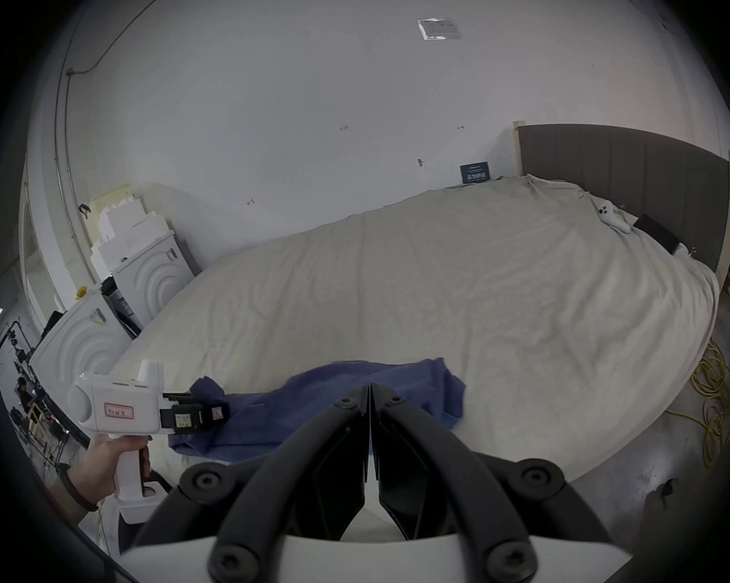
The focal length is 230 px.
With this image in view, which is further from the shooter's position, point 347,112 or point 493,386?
point 347,112

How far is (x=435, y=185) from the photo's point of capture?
1.14m

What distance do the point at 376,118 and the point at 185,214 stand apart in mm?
1351

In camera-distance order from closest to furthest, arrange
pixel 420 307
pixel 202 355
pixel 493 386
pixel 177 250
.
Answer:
pixel 493 386 → pixel 420 307 → pixel 202 355 → pixel 177 250

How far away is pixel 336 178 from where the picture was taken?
3.711 ft

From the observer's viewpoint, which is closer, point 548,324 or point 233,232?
point 548,324

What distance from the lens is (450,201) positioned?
2.858 feet

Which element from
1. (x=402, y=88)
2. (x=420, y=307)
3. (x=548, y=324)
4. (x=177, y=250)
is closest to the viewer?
(x=548, y=324)

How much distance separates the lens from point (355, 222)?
0.98 m

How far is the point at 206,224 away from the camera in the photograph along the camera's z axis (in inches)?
48.99

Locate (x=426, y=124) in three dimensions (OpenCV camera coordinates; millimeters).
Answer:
(319, -875, 967)

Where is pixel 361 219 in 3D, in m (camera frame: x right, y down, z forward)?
(-0.017, -0.330, 1.010)

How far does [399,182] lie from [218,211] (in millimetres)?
1120

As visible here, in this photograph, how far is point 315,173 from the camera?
1.11m

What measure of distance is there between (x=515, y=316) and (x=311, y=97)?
1.30 m

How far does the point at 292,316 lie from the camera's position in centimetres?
49.7

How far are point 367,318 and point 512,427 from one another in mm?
302

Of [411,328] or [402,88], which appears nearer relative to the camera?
[411,328]

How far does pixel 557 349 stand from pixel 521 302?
0.370 feet

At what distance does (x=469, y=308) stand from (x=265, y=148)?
4.205 ft

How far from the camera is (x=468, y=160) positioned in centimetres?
105.5

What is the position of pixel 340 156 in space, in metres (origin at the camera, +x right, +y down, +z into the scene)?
(-0.135, -0.710, 1.067)

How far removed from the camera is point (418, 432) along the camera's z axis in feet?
0.20
